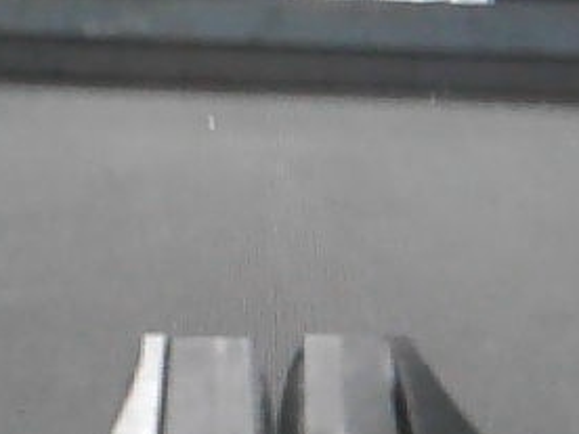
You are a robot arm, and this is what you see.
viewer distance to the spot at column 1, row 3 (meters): 0.897
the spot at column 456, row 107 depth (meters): 0.871
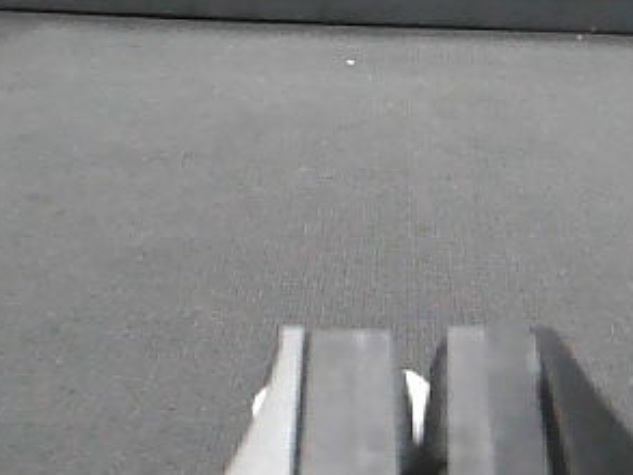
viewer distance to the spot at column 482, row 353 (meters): 0.107
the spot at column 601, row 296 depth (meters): 0.486
